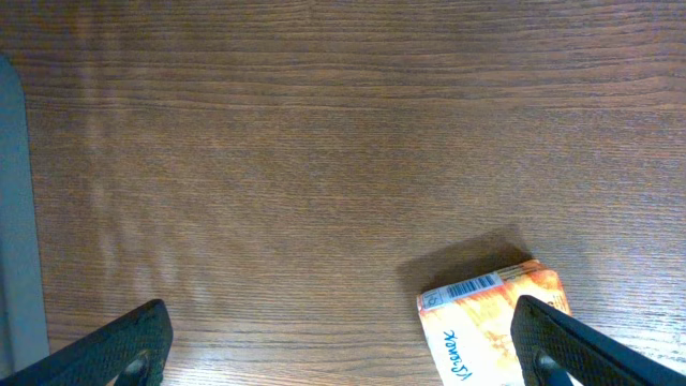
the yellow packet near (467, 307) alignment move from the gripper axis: right by 6.8 cm / down by 6.5 cm
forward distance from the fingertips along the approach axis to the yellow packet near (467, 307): 7.1 cm
